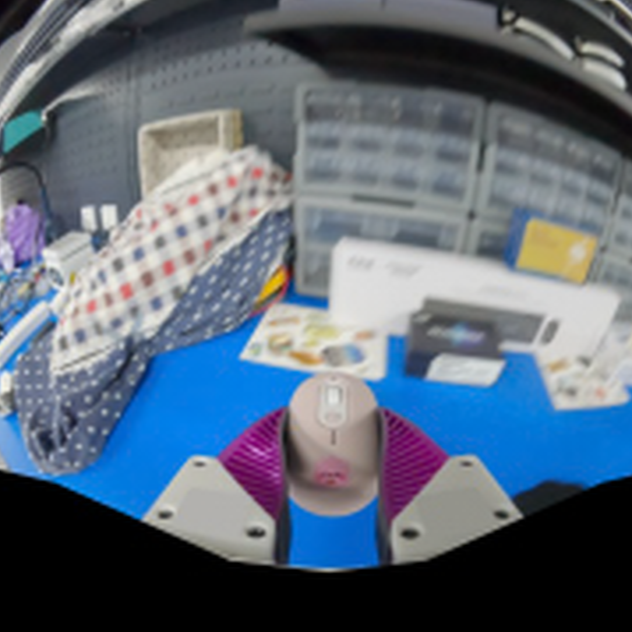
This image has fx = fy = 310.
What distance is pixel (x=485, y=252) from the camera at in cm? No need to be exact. 45 cm
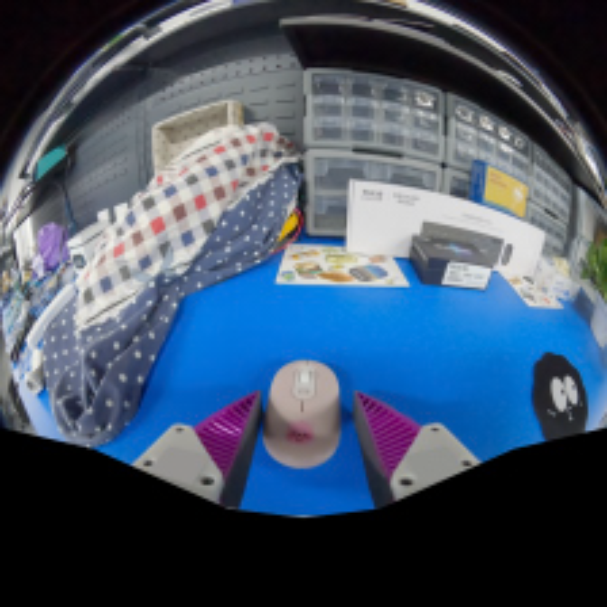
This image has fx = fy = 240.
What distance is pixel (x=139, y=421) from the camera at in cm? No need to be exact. 17 cm
